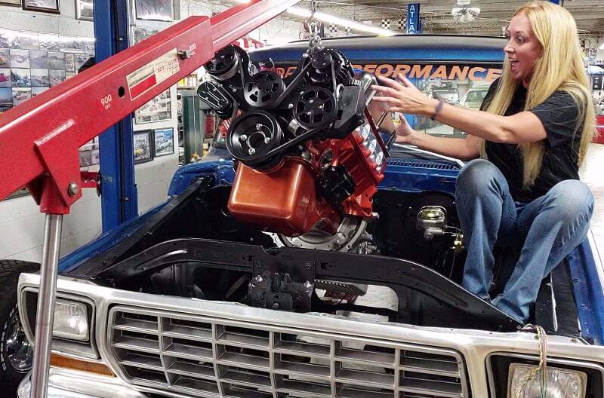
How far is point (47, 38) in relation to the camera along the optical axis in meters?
3.52

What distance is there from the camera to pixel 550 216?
163 cm

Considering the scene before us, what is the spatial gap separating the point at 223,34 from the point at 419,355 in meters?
0.99

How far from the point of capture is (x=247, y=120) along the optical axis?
1533mm

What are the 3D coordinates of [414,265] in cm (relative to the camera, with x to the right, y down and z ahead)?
(31, 18, 148)

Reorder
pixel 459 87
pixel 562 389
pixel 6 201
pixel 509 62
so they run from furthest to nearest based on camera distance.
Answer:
pixel 6 201 > pixel 459 87 > pixel 509 62 > pixel 562 389

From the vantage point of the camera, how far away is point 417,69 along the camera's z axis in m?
2.48

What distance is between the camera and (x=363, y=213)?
194 centimetres

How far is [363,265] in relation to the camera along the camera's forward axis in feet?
5.00

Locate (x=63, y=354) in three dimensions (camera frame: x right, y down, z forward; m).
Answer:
(-0.73, 0.48, 1.63)

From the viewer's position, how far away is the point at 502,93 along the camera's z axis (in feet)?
6.64

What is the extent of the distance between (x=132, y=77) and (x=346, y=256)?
0.79m

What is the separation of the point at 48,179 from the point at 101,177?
6.60 ft

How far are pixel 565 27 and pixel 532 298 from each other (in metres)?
0.92

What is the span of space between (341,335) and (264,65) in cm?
95

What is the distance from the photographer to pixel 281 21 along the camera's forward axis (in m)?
16.4

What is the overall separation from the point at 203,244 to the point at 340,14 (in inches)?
656

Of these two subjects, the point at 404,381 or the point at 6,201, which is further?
the point at 6,201

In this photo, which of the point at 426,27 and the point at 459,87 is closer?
the point at 459,87

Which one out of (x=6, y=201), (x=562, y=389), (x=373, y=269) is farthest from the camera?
(x=6, y=201)

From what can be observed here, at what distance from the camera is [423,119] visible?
2.50 meters

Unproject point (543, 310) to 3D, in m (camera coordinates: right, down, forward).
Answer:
(0.69, 0.32, 1.54)

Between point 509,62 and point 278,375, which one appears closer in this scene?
point 278,375
